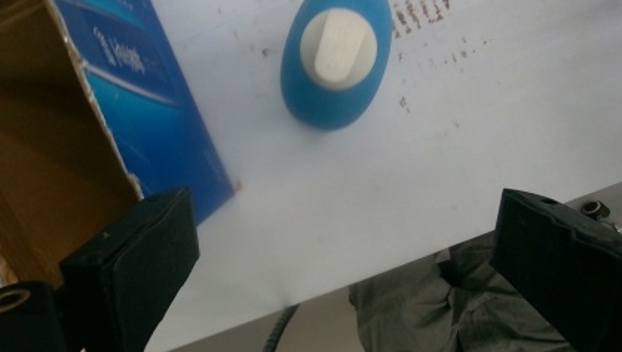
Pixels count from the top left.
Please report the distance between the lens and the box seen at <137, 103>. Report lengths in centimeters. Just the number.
20
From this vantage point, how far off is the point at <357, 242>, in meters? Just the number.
0.35
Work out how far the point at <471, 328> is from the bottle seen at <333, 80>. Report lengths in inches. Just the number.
19
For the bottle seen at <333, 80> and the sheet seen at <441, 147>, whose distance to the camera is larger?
sheet
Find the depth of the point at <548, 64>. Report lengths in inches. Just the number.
13
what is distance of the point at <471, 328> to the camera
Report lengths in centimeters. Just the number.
48
